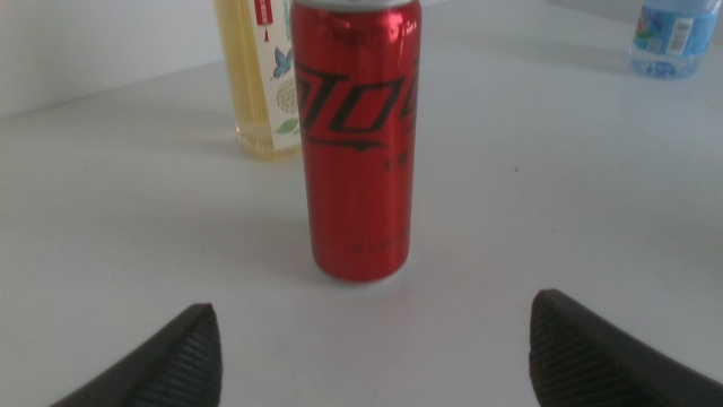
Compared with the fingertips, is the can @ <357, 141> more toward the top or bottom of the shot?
top
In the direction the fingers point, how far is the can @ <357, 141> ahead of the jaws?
11 centimetres
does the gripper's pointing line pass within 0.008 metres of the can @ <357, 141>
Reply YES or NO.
NO
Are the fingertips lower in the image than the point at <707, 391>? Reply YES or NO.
NO
